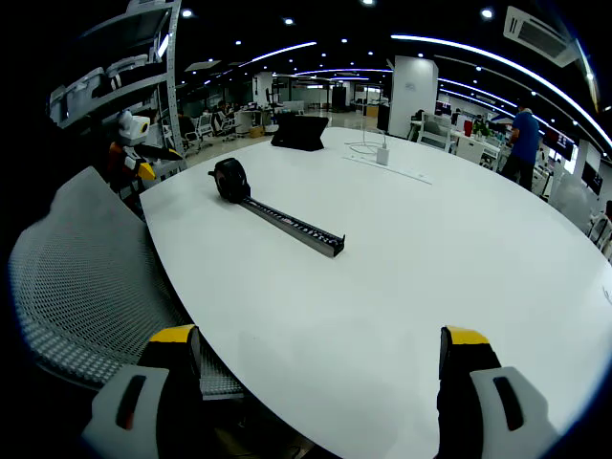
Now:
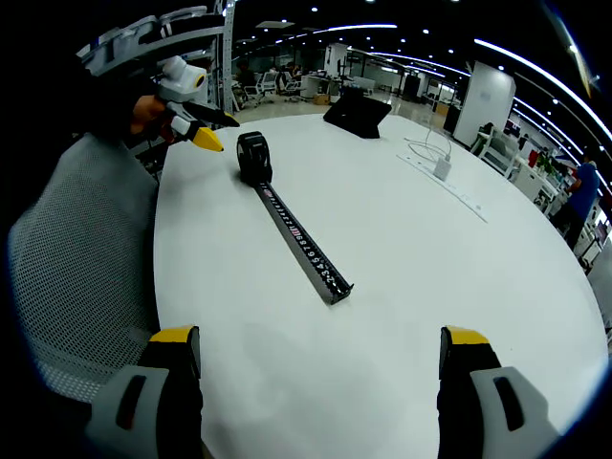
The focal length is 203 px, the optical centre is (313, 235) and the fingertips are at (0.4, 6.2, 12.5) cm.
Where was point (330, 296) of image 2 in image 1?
[330, 250]
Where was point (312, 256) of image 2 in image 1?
[306, 231]
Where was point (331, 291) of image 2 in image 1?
[331, 246]
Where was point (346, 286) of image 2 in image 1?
[339, 240]
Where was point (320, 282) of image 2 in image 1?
[319, 244]
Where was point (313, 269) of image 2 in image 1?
[311, 238]
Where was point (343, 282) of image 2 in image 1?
[336, 238]
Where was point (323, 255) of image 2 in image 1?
[314, 228]
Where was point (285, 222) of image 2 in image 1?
[275, 217]
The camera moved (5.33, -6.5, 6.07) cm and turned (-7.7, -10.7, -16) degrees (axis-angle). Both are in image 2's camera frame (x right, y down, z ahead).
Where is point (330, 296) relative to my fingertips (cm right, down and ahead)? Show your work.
Same point in image 1: (330, 250)
Lens distortion: small
With the camera's turn undone = (330, 250) rotated by (7.7, 10.7, 16) degrees = (368, 233)
Shift in y = 233 - 296 = -63 px
Pixels from centre = 233 - 235 = -2 px
Depth = (focal length * move down - pixels from centre * move ahead) / shift = (203 * (-6.5) - (-2) * 6.07) / (-63) = (-1319.5 - (-12.14)) / (-63) = -1307.36 / (-63) = 20.8 cm
Right of the camera ~ 1.7 cm
Down from the camera ~ 6.4 cm
From the fingertips = (right, down, depth) - fingertips = (1.7, 6.4, 20.8) - (0.4, 6.2, 12.5) = (1.3, 0.2, 8.3) cm
If I closed now, would that point be between the fingertips? no
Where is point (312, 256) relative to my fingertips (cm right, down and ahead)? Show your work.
Same point in image 1: (306, 231)
Lens distortion: small
With the camera's turn undone = (306, 231) rotated by (7.7, 10.7, 16) degrees = (349, 207)
Shift in y = 207 - 256 = -49 px
Pixels from centre = 207 - 235 = -28 px
Depth = (focal length * move down - pixels from centre * move ahead) / shift = (203 * (-6.5) - (-28) * 6.07) / (-49) = (-1319.5 - (-169.96)) / (-49) = -1149.54 / (-49) = 23.5 cm
Right of the camera = (x - centre x) * depth / focal length = (312 - 313) * 23.5 / 203 = -0.1 cm
Down from the camera = (y - centre y) * depth / focal length = (256 - 235) * 23.5 / 203 = 2.4 cm
From the fingertips = (right, down, depth) - fingertips = (-0.1, 2.4, 23.5) - (0.4, 6.2, 12.5) = (-0.5, -3.8, 11.0) cm
If I closed now, would that point be between the fingertips? no
